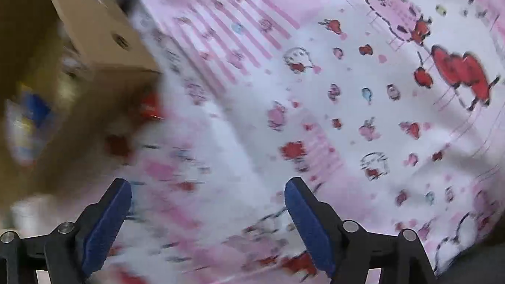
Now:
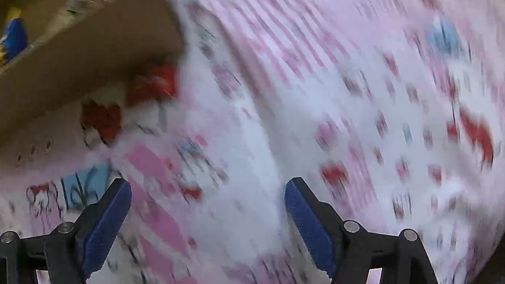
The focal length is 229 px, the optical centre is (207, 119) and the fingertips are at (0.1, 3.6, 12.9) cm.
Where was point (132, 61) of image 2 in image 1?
[125, 98]
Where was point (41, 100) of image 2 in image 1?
[70, 146]
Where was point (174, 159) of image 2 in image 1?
[173, 164]
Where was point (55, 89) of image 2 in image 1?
[78, 139]
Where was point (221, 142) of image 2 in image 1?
[201, 142]
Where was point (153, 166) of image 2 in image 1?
[160, 172]
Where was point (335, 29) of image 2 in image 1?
[274, 11]
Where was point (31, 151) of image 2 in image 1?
[77, 185]
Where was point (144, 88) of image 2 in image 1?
[140, 115]
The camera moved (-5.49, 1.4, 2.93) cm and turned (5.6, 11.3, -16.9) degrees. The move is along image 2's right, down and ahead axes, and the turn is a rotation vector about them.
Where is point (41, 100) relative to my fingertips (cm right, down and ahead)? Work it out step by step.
Match in image 1: (70, 146)
Lens distortion: too large to triangulate
Depth ≈ 14.6 cm
Right of the camera ≈ -13.2 cm
Down from the camera ≈ -1.5 cm
Offset = (right, down, depth) - fingertips = (-13.2, -1.5, 14.6) - (0.1, 3.6, 12.9) = (-13.3, -5.1, 1.7) cm
Between the fingers? no
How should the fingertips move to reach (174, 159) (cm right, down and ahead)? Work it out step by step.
Match in image 1: (173, 164)
Lens distortion: small
With the camera's turn undone = (173, 164) rotated by (-5.6, -11.3, 16.9) degrees = (108, 171)
Disparity in x = 108 - 174 = -66 px
Pixels from centre = 108 - 207 = -99 px
Depth = (focal length * move right - pixels from centre * move ahead) / disparity = (229 * (-5.49) - (-99) * 2.93) / (-66) = (-1257.21 - (-290.07)) / (-66) = -967.14 / (-66) = 14.7 cm
Right of the camera = (x - centre x) * depth / focal length = (174 - 207) * 14.7 / 229 = -2.1 cm
Down from the camera = (y - centre y) * depth / focal length = (159 - 119) * 14.7 / 229 = 2.6 cm
Offset = (right, down, depth) - fingertips = (-2.1, 2.6, 14.7) - (0.1, 3.6, 12.9) = (-2.2, -1.0, 1.8) cm
Between the fingers? no
